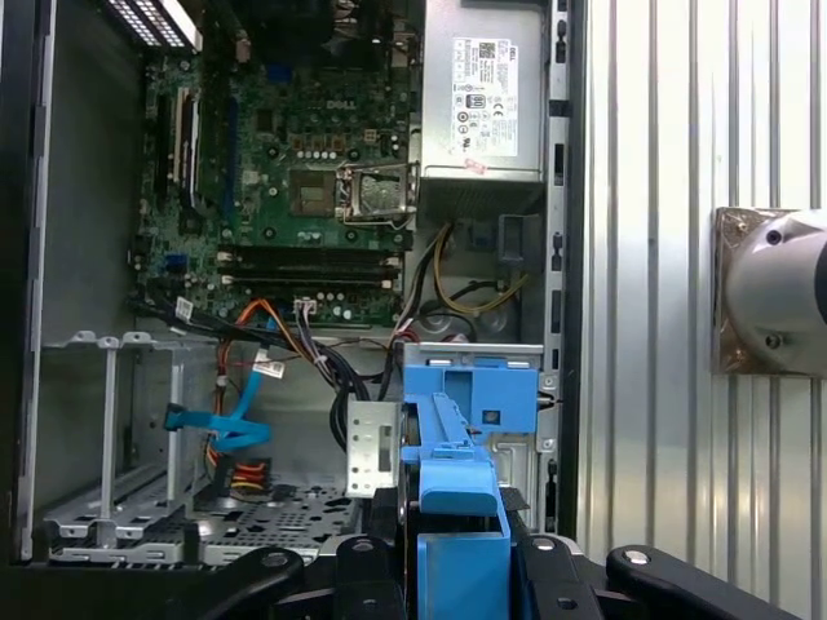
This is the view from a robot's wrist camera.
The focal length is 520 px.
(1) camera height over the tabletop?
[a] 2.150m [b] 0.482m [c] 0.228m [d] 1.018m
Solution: b
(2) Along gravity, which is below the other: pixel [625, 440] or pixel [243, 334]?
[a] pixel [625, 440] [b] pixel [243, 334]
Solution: a
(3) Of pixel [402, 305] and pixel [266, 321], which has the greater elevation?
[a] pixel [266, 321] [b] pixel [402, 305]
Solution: a
